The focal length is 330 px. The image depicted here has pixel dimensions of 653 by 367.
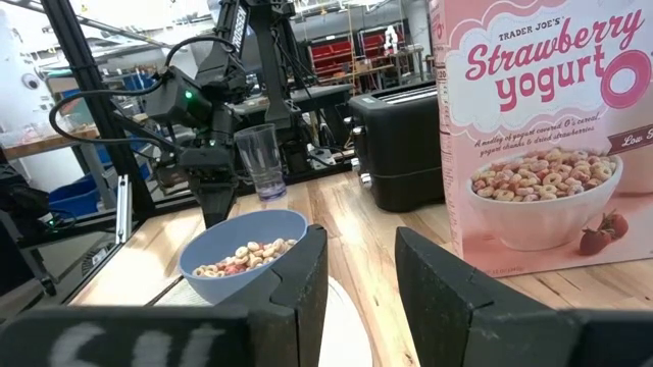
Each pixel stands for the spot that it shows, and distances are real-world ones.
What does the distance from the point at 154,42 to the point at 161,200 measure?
12.929 ft

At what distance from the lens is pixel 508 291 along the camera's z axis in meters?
0.067

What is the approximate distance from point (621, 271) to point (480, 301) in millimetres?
352

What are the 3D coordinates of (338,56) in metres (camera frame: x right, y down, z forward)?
(0.049, -1.528, 3.998)

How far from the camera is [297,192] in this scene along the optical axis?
2.282ft

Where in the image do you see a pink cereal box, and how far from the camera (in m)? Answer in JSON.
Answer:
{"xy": [541, 133], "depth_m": 0.275}

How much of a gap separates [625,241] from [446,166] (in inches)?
7.16

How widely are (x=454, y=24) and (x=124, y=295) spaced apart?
52.4 centimetres

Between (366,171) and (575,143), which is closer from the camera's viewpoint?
(575,143)

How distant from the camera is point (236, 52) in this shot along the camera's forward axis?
524mm

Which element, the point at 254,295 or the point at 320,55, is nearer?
the point at 254,295

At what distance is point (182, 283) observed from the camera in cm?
46.0

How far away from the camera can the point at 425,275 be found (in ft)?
0.281

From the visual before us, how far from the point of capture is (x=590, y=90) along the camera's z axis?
0.848 ft

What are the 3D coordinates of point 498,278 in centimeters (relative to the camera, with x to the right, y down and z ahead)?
(16.6, 9.6, 33.7)

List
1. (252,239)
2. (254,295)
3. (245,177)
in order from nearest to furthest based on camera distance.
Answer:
(254,295) → (252,239) → (245,177)

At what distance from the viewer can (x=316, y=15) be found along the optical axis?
3867mm

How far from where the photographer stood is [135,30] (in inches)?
149.41
